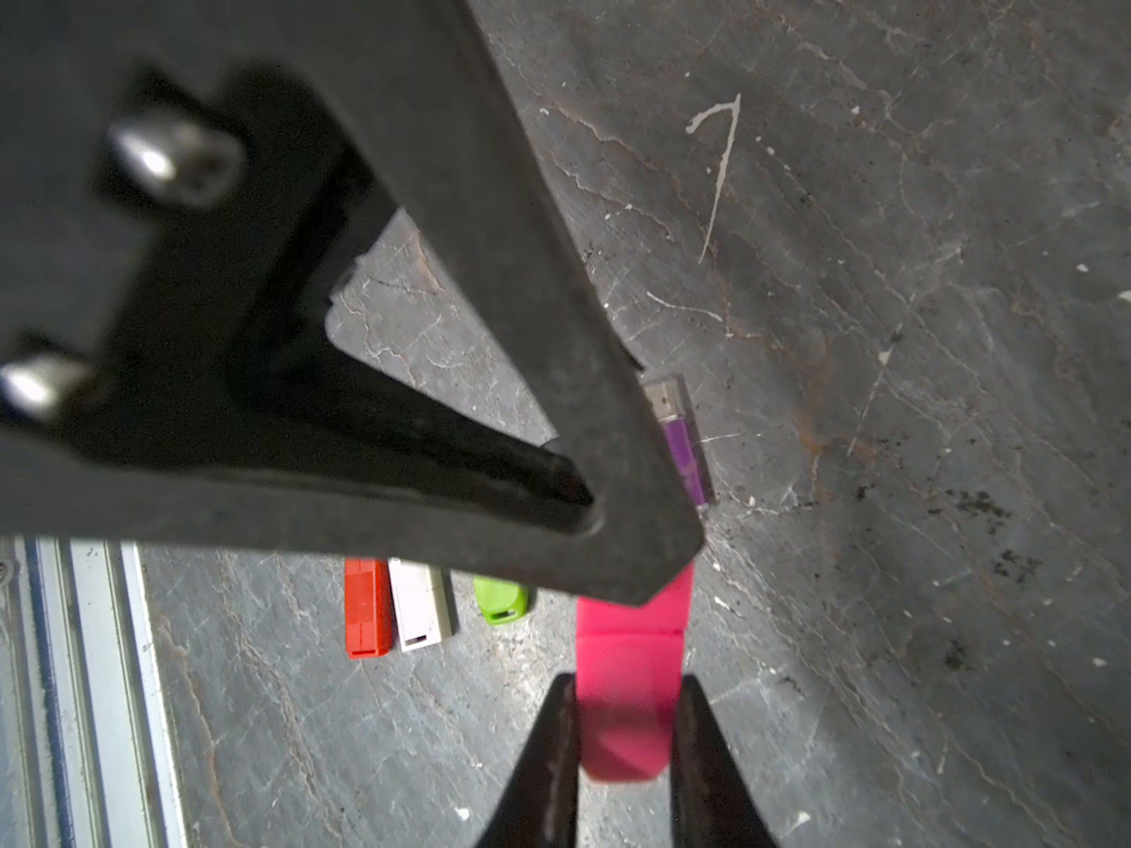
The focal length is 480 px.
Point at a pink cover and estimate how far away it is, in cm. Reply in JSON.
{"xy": [628, 640], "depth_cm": 8.3}
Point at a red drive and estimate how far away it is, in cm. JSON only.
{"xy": [369, 631], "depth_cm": 18.9}
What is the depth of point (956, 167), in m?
0.18
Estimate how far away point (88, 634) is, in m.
0.23
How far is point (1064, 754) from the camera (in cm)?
14.8
